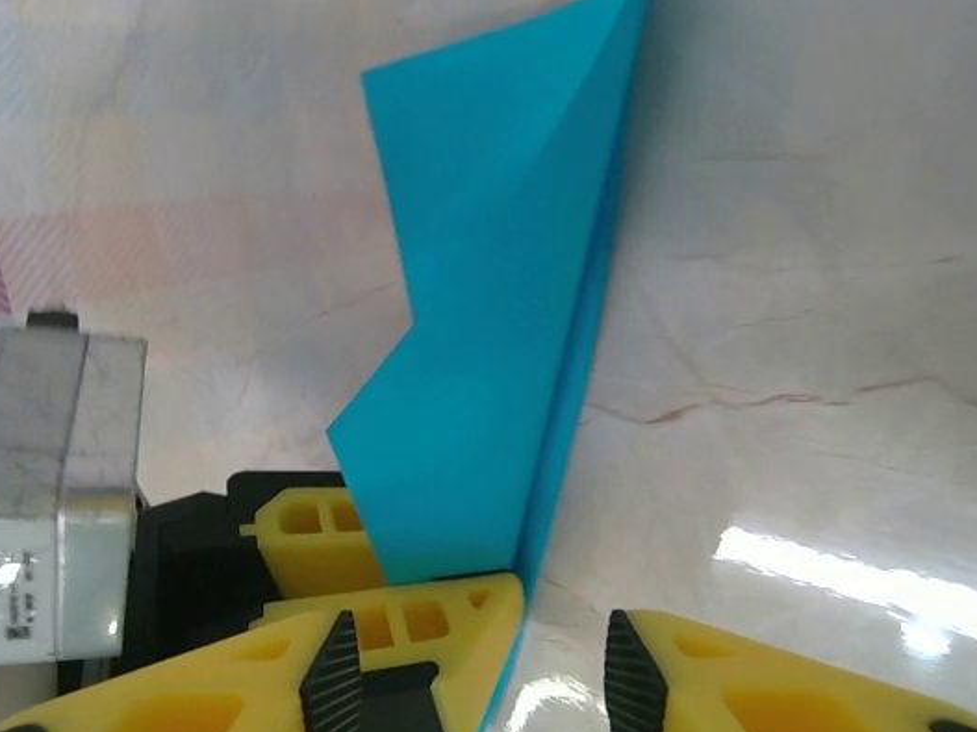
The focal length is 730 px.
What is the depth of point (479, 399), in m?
0.15
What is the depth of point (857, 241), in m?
0.11
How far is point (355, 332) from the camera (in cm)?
22.1
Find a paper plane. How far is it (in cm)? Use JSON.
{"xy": [497, 334], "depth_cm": 14.6}
